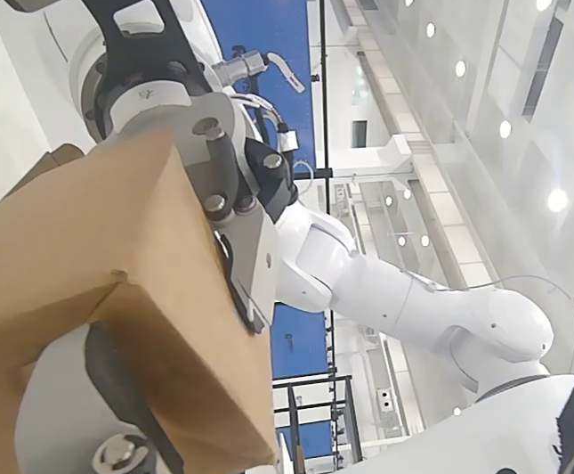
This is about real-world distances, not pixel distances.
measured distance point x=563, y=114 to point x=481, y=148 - 159 centimetres
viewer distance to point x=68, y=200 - 14 centimetres
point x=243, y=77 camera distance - 28 centimetres
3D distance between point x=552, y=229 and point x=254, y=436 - 593 centimetres
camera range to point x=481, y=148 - 640 centimetres
